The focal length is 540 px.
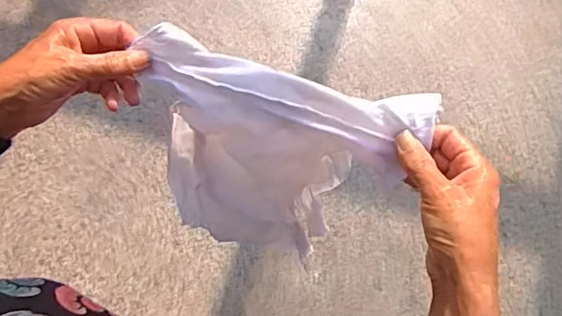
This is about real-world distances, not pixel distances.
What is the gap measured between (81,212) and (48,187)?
117 mm

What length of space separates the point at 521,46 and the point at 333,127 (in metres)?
1.617

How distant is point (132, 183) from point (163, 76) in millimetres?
1162

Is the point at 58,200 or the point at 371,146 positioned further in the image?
the point at 58,200

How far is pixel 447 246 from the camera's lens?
1.290 feet

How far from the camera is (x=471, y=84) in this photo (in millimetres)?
1775

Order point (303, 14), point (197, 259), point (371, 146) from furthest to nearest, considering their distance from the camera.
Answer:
point (303, 14)
point (197, 259)
point (371, 146)

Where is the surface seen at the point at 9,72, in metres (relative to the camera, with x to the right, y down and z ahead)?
(-0.215, -0.068, 0.425)

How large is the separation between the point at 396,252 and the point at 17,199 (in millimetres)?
1096

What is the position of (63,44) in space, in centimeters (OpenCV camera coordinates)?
(-18.2, -9.5, 44.9)

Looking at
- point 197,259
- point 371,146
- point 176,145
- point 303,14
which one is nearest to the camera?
point 371,146

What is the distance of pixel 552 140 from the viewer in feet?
5.625

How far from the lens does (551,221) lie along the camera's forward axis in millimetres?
1626

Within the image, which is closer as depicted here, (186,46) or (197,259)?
(186,46)

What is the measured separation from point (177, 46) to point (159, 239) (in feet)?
3.757

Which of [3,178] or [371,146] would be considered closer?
[371,146]

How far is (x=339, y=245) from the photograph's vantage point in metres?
1.546

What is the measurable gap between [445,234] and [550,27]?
1748 millimetres

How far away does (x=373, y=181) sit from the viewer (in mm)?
1591

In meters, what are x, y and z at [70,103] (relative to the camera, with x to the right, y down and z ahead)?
(-0.620, -0.160, 1.584)

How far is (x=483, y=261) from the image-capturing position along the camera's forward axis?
0.387m

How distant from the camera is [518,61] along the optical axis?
1.801 m

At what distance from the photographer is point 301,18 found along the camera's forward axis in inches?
71.34
